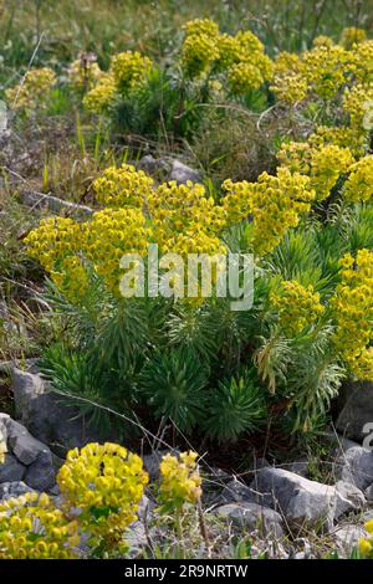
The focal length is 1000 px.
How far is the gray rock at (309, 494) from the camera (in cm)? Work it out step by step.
Edges: (256, 475), (352, 508)
Actual span ≈ 36.1 cm
Span in the image = sqrt((352 - 256)^2 + (508 - 475)^2) = 102 px
Depth = focal length * actual span / span in the image = 1000 * 36.1 / 102 = 353.9 cm
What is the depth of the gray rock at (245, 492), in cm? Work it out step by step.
Edges: (221, 495), (263, 496)
Actual span ≈ 15.2 cm
Span in the image = sqrt((263 - 221)^2 + (496 - 495)^2) = 42 px
Depth = focal length * actual span / span in the image = 1000 * 15.2 / 42 = 361.9 cm
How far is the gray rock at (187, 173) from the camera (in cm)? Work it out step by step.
Edges: (171, 166), (201, 181)
Actual span ≈ 18.6 cm
Span in the image = sqrt((201 - 171)^2 + (181 - 166)^2) = 34 px
Depth = focal length * actual span / span in the image = 1000 * 18.6 / 34 = 547.1 cm
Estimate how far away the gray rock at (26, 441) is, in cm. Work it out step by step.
Edges: (8, 418), (50, 455)
Actual span ≈ 20.7 cm
Span in the image = sqrt((50 - 8)^2 + (455 - 418)^2) = 56 px
Depth = focal length * actual span / span in the image = 1000 * 20.7 / 56 = 369.6 cm
